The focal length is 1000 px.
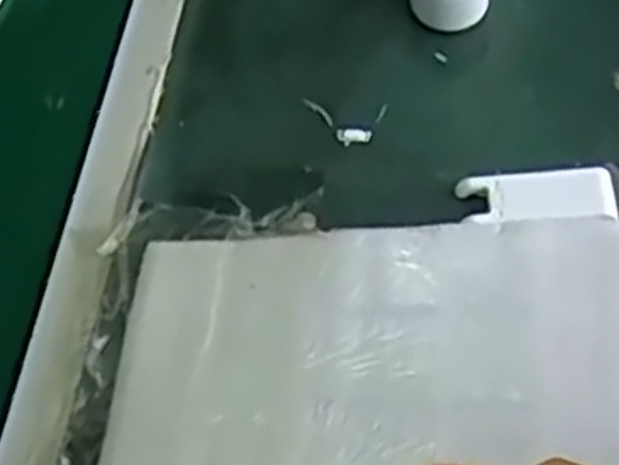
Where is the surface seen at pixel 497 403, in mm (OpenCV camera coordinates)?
(113, 102, 595)

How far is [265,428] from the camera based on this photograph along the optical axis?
23.24 inches

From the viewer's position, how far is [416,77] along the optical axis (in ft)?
2.382

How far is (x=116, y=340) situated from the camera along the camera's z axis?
0.637m

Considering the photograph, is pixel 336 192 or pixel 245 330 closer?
pixel 245 330

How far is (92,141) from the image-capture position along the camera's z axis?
716mm

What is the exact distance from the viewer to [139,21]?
0.776 m

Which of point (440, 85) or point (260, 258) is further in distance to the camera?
point (440, 85)

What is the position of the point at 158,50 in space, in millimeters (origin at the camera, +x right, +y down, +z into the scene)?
(-113, -137, 760)

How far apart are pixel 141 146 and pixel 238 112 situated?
0.073 m

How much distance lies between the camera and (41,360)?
2.109 feet

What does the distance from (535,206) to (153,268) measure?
253 millimetres

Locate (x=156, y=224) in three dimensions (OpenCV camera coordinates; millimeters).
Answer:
(-102, -5, 674)

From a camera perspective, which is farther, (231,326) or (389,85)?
(389,85)

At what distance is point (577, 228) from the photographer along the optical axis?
63.6 cm

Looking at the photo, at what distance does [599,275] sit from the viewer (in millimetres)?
625

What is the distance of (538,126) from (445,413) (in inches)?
8.61

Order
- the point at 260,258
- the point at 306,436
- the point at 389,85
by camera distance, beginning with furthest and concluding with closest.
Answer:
the point at 389,85
the point at 260,258
the point at 306,436

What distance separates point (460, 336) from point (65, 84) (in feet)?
1.177

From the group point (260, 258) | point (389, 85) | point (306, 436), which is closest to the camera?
point (306, 436)

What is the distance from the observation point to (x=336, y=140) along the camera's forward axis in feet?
2.322

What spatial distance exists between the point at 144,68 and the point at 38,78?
87 millimetres

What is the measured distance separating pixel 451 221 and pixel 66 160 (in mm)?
272
